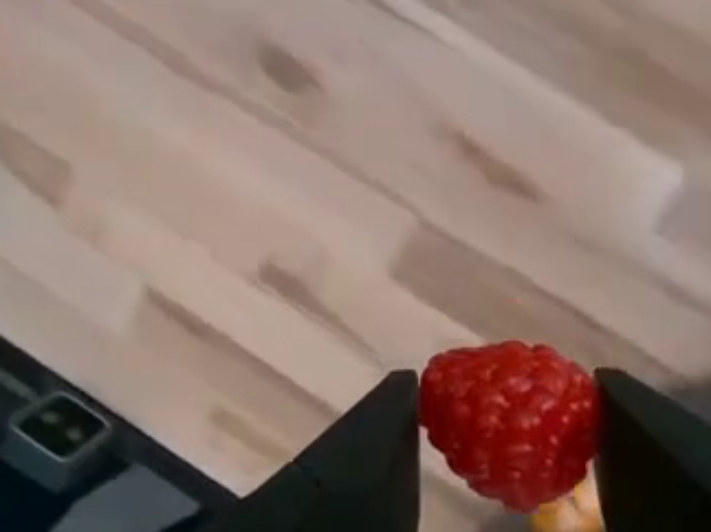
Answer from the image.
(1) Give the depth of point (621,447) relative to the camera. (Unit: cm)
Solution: 8.4
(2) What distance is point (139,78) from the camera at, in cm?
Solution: 40.7
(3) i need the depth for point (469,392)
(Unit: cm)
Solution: 9.7
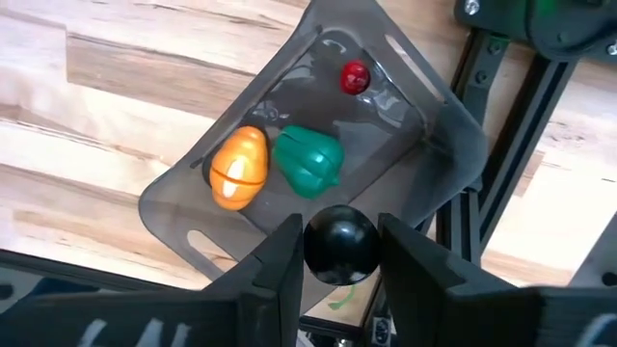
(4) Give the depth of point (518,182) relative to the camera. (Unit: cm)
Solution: 25.8
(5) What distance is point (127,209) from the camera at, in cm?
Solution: 29.3
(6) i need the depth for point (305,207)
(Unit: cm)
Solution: 29.0
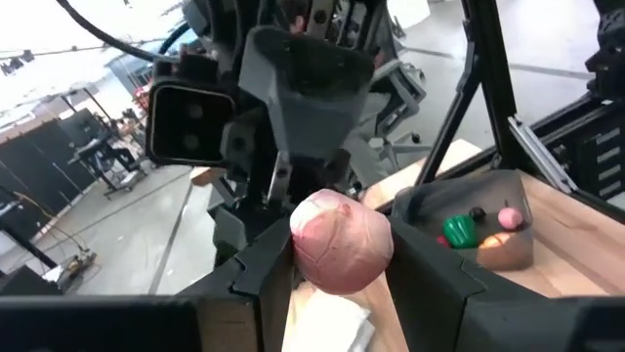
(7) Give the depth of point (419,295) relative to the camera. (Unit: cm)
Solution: 7.7
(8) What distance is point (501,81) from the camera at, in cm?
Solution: 51.4
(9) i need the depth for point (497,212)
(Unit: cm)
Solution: 52.2
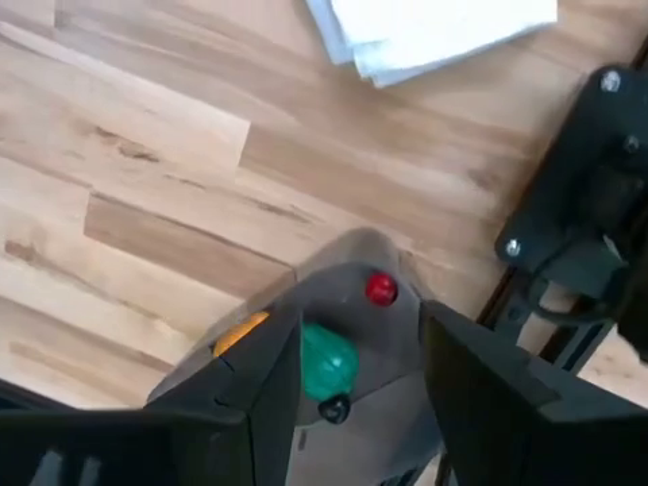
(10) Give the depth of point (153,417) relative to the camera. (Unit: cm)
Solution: 3.5
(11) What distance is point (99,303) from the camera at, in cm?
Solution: 36.5
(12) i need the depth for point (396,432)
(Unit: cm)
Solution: 37.4
